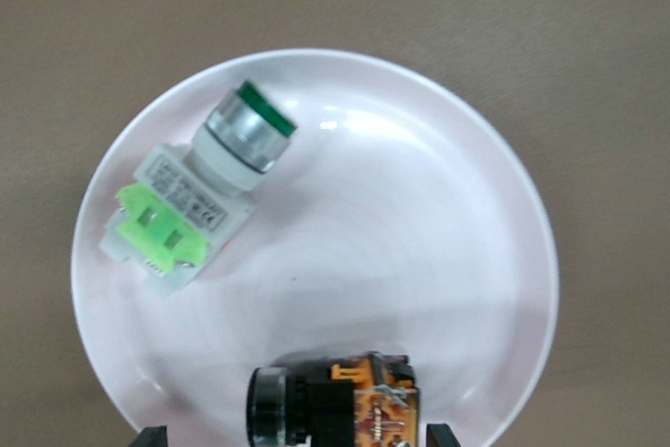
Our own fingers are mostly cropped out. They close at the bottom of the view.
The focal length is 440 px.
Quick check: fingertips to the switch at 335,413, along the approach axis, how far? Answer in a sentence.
The gripper's remaining advance to be level with the switch at 335,413 is 5mm.
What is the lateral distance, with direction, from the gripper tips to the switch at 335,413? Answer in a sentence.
The side offset from the fingertips to the switch at 335,413 works out to 15mm right.
